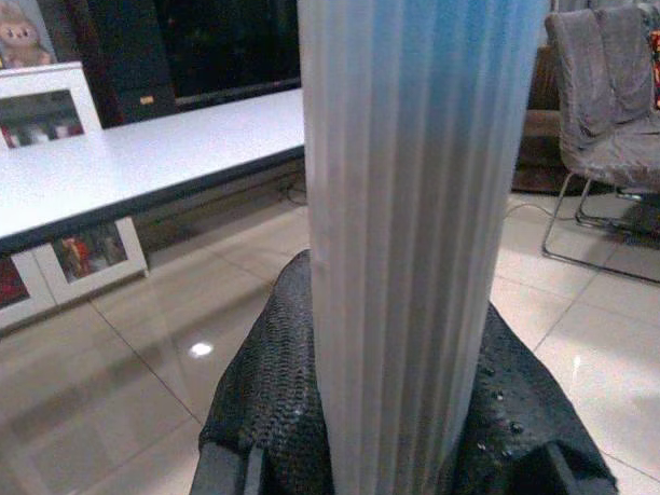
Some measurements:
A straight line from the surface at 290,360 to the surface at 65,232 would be 62.2 cm long.
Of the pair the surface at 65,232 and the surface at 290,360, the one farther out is the surface at 65,232.
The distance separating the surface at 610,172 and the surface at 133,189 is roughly 135.6 cm.
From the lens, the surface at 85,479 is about 97.0 cm away.
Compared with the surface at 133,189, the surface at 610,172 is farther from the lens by 69.1 cm.
